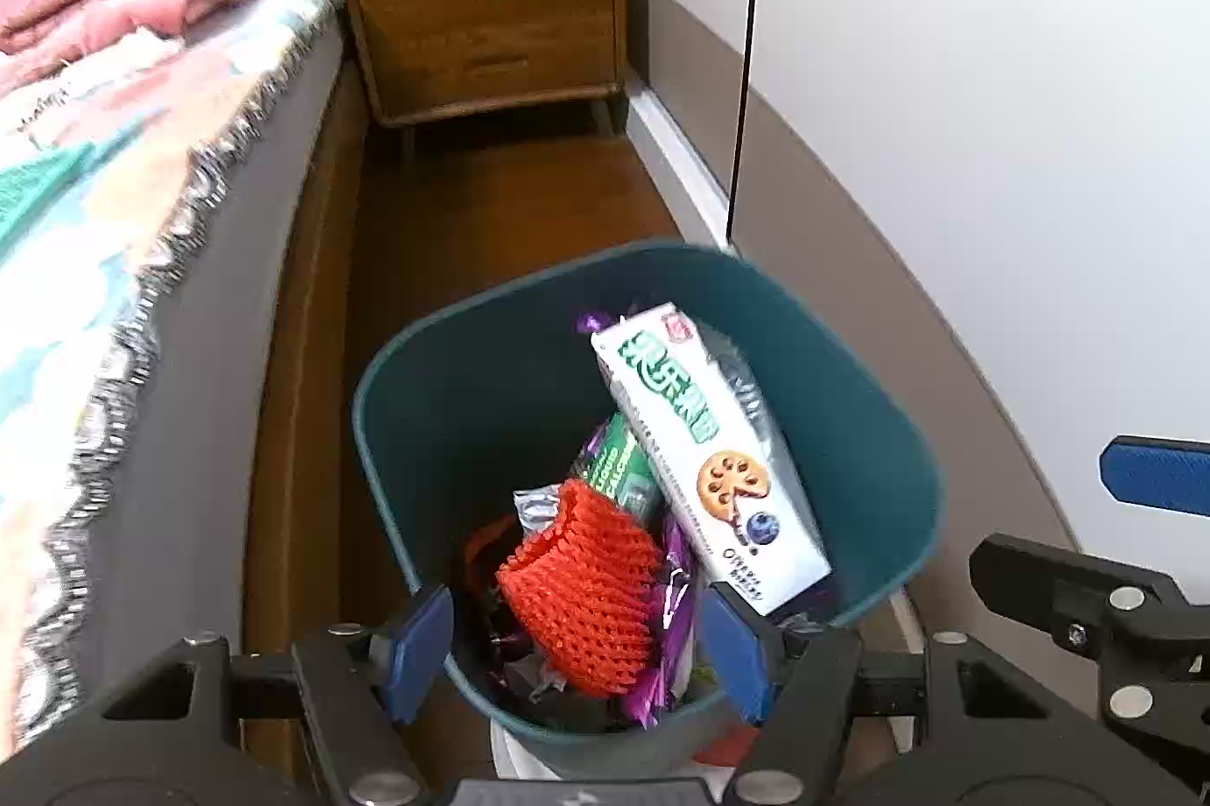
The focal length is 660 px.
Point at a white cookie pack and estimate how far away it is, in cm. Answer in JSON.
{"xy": [738, 513], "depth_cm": 31.7}
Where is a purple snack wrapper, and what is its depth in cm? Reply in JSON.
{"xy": [674, 597], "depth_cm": 32.9}
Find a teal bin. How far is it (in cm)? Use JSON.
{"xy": [489, 395], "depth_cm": 37.1}
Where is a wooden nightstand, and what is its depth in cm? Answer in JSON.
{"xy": [504, 11], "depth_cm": 99.1}
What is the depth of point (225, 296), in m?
0.448
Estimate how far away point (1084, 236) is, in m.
0.283
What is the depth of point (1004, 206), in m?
0.346
